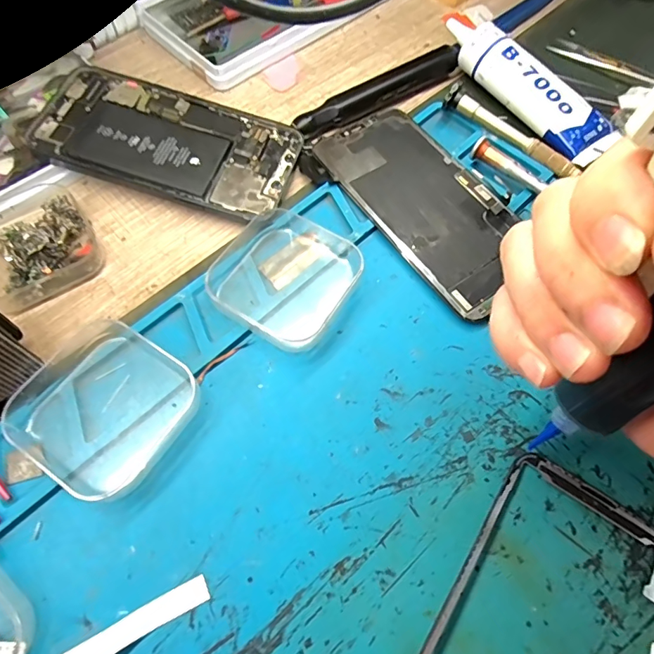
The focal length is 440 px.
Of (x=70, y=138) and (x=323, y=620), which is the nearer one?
(x=323, y=620)

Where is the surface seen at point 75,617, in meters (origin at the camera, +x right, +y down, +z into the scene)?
(-0.093, 0.107, 0.163)

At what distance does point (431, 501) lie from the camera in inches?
7.21

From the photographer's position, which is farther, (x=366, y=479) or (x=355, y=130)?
(x=355, y=130)

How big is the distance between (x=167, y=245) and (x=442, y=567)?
20.5 centimetres

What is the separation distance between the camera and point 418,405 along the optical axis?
0.20m

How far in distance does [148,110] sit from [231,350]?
160mm

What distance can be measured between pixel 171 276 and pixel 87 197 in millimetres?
77

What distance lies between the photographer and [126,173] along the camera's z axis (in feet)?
0.80

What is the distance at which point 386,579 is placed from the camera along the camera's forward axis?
0.17 m

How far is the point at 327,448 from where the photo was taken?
0.19 metres

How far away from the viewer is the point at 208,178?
0.25 meters

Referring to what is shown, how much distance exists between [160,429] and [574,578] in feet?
0.58

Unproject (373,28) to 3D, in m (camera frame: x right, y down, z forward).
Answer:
(0.035, -0.225, 0.334)

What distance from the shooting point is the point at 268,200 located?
247mm

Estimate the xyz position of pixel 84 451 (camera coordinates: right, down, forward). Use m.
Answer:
(-0.101, 0.052, 0.184)

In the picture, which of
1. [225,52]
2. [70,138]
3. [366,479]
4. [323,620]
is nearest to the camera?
[323,620]

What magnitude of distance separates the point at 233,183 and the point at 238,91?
0.09 metres

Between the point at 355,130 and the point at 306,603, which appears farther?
the point at 355,130

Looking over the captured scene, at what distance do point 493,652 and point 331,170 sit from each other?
236 mm

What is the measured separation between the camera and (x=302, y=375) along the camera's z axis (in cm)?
20.6

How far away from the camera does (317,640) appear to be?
0.16 meters

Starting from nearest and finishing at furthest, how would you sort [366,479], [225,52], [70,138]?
[366,479], [70,138], [225,52]
